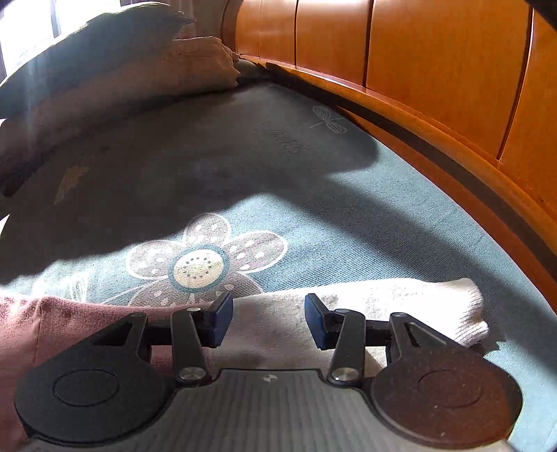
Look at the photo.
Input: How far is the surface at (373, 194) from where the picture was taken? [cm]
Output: 27.1
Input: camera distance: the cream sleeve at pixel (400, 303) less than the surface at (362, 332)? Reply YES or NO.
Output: NO.
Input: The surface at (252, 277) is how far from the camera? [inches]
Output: 8.2
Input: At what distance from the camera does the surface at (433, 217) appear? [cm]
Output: 24.1
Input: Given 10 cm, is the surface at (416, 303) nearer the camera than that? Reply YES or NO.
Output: NO.
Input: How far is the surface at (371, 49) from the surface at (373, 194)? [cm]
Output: 26.0
